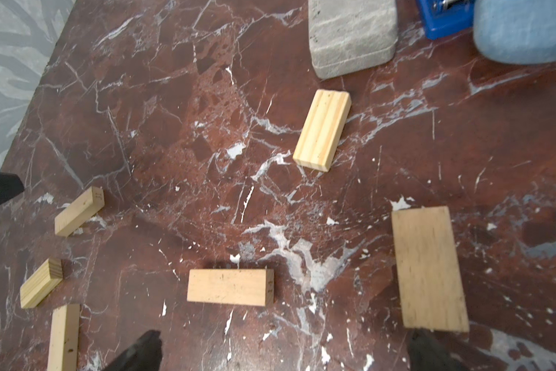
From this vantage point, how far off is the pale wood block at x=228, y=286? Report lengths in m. 0.200 m
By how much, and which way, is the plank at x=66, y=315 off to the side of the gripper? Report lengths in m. 0.235 m to the left
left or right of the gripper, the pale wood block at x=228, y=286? Left
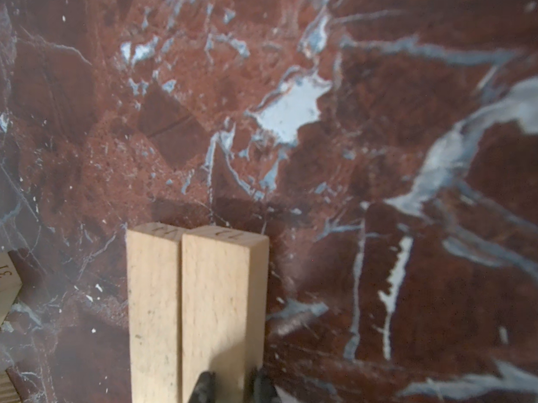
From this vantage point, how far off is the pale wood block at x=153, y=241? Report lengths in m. 0.100 m
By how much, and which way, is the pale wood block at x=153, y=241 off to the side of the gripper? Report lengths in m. 0.025 m to the left
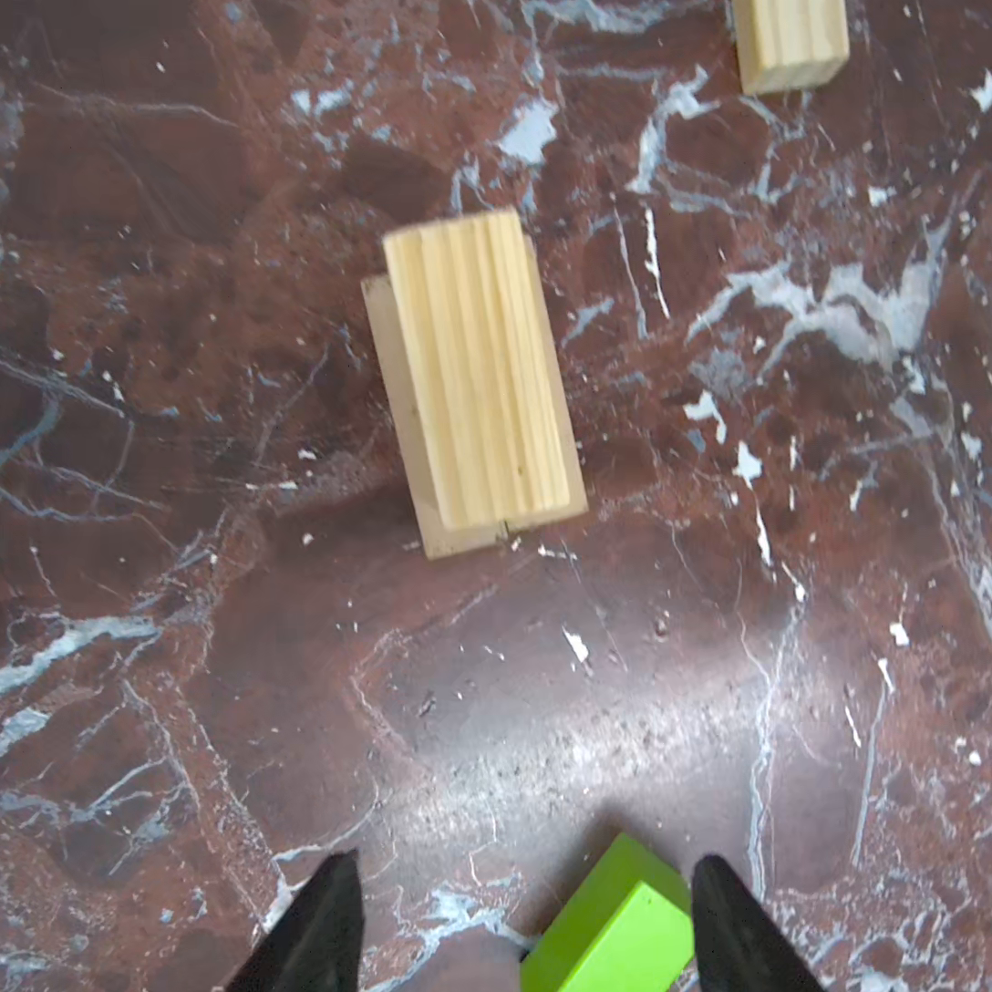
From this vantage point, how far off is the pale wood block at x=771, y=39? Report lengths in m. 0.187 m
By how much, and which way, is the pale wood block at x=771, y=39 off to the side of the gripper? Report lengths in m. 0.075 m to the right
